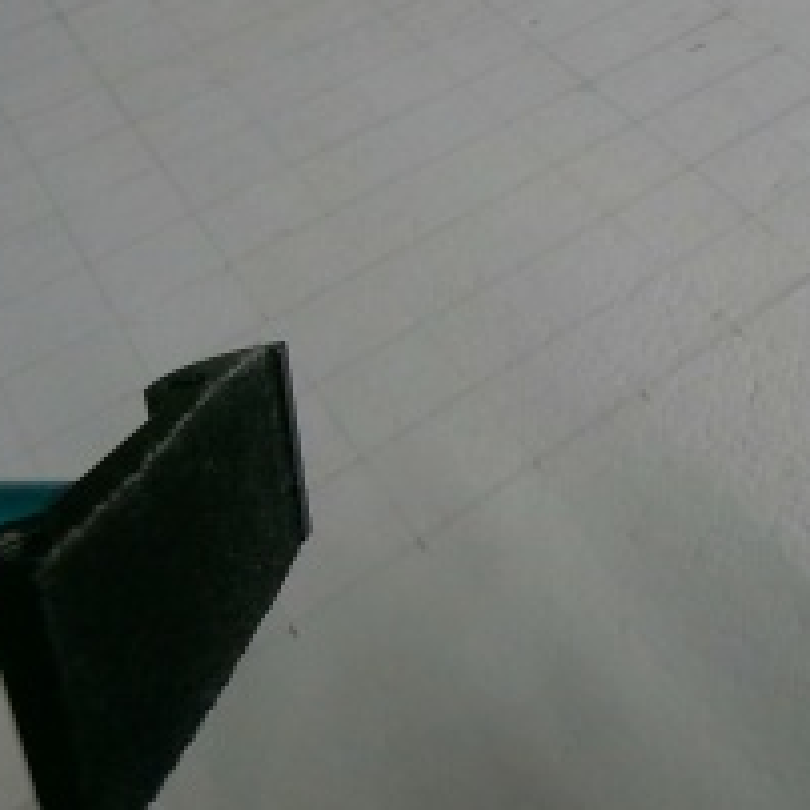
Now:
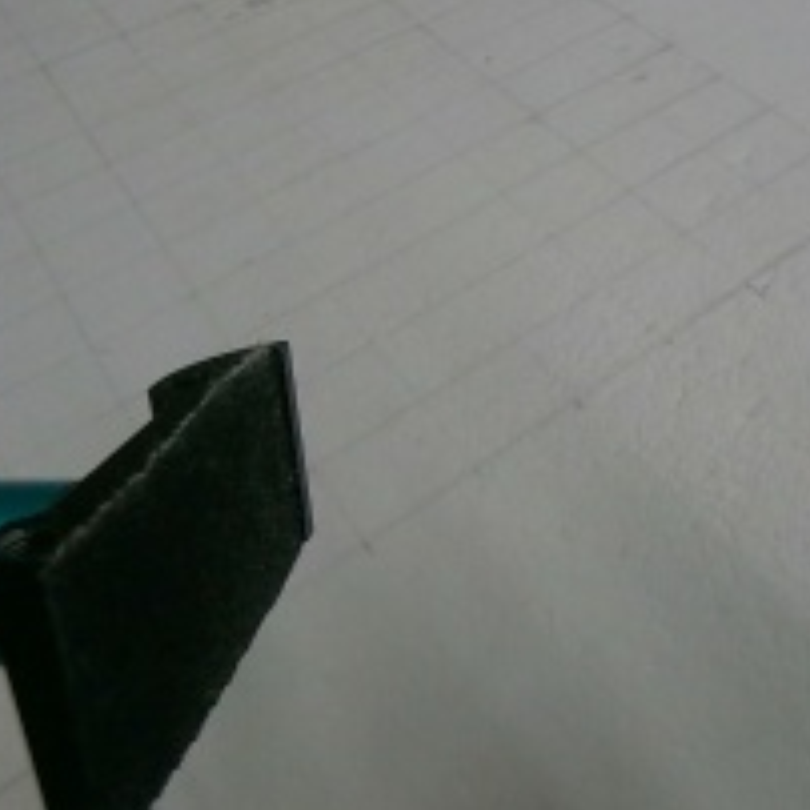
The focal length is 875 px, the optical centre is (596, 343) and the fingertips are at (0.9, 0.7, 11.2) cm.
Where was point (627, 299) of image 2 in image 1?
[690, 284]
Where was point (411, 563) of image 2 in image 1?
[466, 561]
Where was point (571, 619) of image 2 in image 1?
[641, 628]
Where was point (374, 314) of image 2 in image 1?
[423, 293]
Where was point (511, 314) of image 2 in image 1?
[568, 297]
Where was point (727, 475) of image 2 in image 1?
[805, 476]
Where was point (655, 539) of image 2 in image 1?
[730, 544]
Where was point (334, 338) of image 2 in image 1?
[380, 318]
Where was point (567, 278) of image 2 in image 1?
[627, 260]
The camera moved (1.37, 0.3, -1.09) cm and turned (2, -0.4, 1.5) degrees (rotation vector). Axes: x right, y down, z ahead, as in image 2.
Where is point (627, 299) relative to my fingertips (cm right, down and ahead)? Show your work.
Same point in image 1: (690, 284)
Lens distortion: small
Without the rotation = (690, 284) rotated by (-2, 0.4, -1.5) degrees = (695, 312)
Disparity in x = 695 − 627 = 68 px
Pixels from centre = 695 − 596 = 99 px
Depth = (focal length × move right − pixels from centre × move ahead) ÷ disparity = (875 × 1.37 − 99 × (-1.09)) ÷ 68 = (1198.75 − (-107.91)) ÷ 68 = 1306.66 ÷ 68 = 19.2 cm
Right of the camera = (x − centre x) × depth ÷ focal length = (627 − 596) × 19.2 ÷ 875 = 0.7 cm
Down from the camera = (y − centre y) × depth ÷ focal length = (299 − 343) × 19.2 ÷ 875 = -1.0 cm
From the fingertips = (right, down, depth) − fingertips = (0.7, -1.0, 19.2) − (0.9, 0.7, 11.2) = (-0.2, -1.7, 8.0) cm
Between the fingers? no
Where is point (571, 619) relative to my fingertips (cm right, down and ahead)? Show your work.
Same point in image 1: (641, 628)
Lens distortion: small
Without the rotation = (641, 628) rotated by (-2, 0.4, -1.5) degrees = (656, 661)
Disparity in x = 656 − 571 = 85 px
Pixels from centre = 656 − 596 = 60 px
Depth = (focal length × move right − pixels from centre × move ahead) ÷ disparity = (875 × 1.37 − 60 × (-1.09)) ÷ 85 = (1198.75 − (-65.4)) ÷ 85 = 1264.15 ÷ 85 = 14.9 cm
Right of the camera = (x − centre x) × depth ÷ focal length = (571 − 596) × 14.9 ÷ 875 = -0.4 cm
Down from the camera = (y − centre y) × depth ÷ focal length = (619 − 343) × 14.9 ÷ 875 = 4.7 cm
From the fingertips = (right, down, depth) − fingertips = (-0.4, 4.7, 14.9) − (0.9, 0.7, 11.2) = (-1.3, 4.0, 3.7) cm
Between the fingers? no
